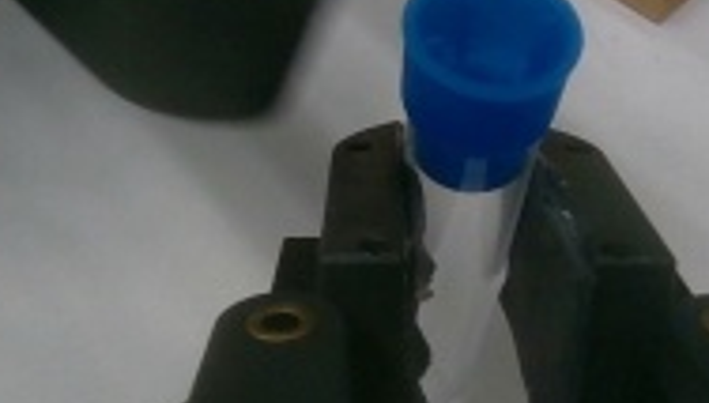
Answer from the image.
Input: Depth of the point at column 1, row 340 from the viewer?
Output: 22.0 centimetres.
Input: What is the distance between the point at column 137, row 148 and the point at column 13, row 224, measured point to point?
Output: 4.1 centimetres.
Input: Estimate the camera's range to the point at column 175, row 378.
Output: 21.2 centimetres.
Input: How far from the camera would you say the point at column 137, row 148 is?
Output: 25.1 centimetres.
Input: How far are the point at column 126, row 367 and the point at column 152, row 182 from each other?
Output: 5.6 centimetres.
Input: Compute the depth of the point at column 356, row 13 in camera coordinates.
Output: 27.5 centimetres.
Input: Let me know the depth of the point at column 13, row 224.
Output: 23.9 centimetres.
Input: What is the Euclidean distance between the point at column 1, row 340 and the point at column 356, row 13?
Output: 14.8 centimetres.
